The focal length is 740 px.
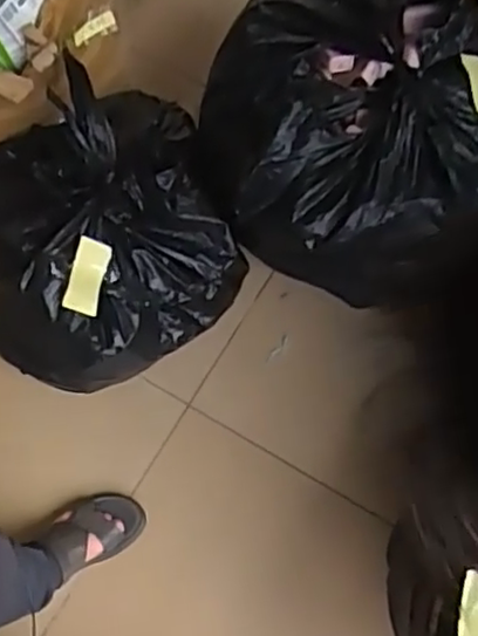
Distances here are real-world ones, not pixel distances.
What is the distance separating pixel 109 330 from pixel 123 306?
0.150 feet

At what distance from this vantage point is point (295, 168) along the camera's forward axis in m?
1.161

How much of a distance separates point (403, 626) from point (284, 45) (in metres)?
0.901

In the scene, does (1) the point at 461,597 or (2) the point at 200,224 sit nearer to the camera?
(1) the point at 461,597

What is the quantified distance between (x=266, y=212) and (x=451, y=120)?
312mm

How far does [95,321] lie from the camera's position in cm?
118.4

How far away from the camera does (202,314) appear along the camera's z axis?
1.285m

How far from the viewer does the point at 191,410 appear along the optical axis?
135.4 centimetres

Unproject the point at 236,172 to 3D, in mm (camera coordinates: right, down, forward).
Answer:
(-6, -231, 1221)

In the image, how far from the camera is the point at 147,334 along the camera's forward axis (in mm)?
1227

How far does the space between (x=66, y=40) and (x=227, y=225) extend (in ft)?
1.216

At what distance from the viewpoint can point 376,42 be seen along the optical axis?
122.1 cm

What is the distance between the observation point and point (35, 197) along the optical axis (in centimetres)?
122.4

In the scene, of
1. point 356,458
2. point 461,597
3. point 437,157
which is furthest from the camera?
point 356,458

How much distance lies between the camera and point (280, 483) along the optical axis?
1297 mm

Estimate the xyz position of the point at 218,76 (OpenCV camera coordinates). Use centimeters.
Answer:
(-3.5, -39.1, 125.4)

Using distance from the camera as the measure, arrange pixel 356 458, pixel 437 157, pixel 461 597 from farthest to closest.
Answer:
pixel 356 458
pixel 437 157
pixel 461 597

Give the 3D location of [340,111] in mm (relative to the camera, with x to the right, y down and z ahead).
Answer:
(157, -318, 1198)

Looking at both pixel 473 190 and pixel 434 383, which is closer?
pixel 473 190

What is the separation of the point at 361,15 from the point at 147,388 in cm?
71.4

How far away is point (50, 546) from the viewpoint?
118.4cm

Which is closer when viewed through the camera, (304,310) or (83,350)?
(83,350)

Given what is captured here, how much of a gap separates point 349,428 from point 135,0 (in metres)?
1.054
